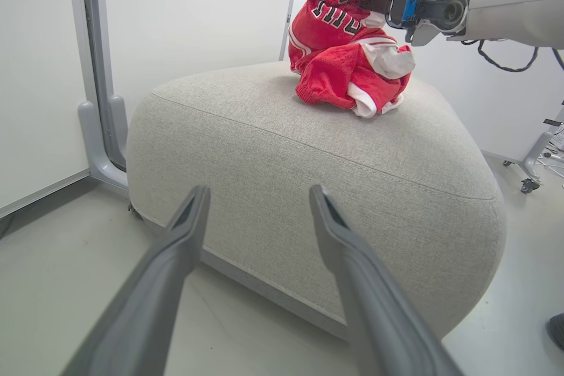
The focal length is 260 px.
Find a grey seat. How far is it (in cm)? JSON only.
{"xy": [301, 166], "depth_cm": 31.6}
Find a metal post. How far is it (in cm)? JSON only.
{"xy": [96, 96], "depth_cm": 61.6}
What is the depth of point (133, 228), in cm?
60.8
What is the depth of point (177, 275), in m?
0.075
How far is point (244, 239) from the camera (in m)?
0.385
